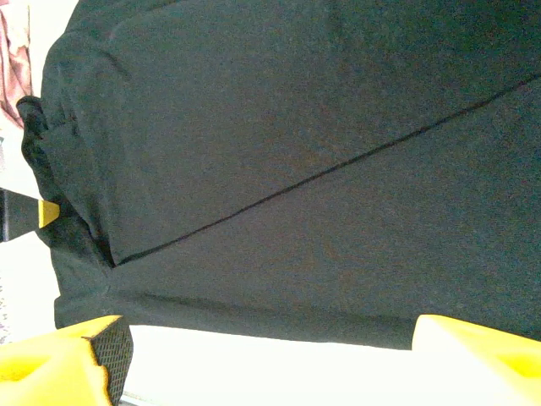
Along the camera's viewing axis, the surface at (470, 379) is 68 mm out.
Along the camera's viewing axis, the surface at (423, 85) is 169 mm out.
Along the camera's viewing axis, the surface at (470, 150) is 160 mm out.
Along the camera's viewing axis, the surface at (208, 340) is 310 mm out.
